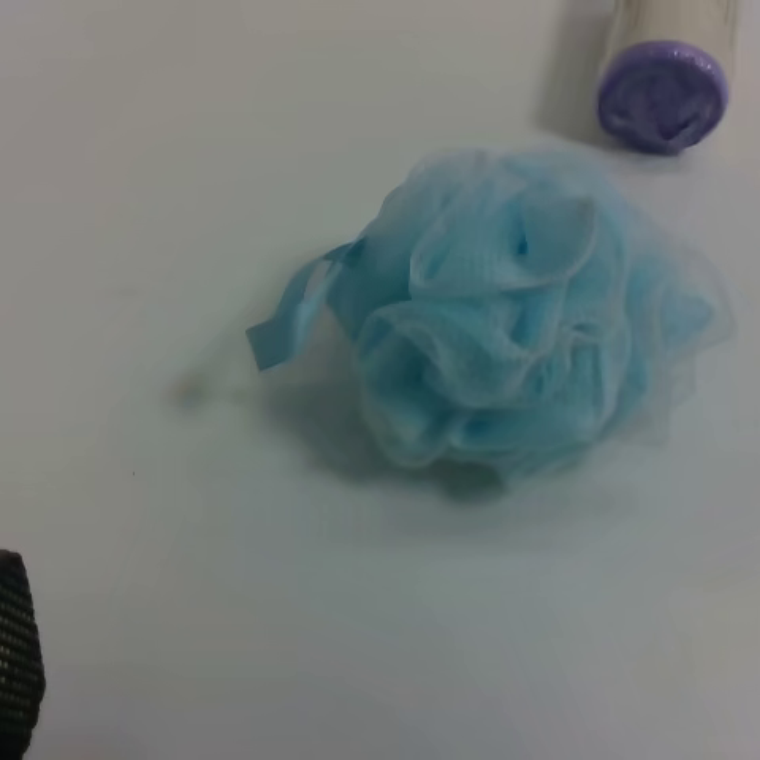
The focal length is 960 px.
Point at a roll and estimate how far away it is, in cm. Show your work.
Position in the image: (668, 67)
Edge pixels: (602, 66), (730, 80)
Size in pixels = √((730 - 602)² + (80 - 66)²) = 129 px
Actual size ≈ 5.9 cm
Distance = focal length × actual size / size in pixels = 960 × 5.9 / 129 = 43.9 cm
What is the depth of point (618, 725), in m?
0.339
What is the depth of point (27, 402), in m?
0.417
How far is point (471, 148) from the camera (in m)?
0.489
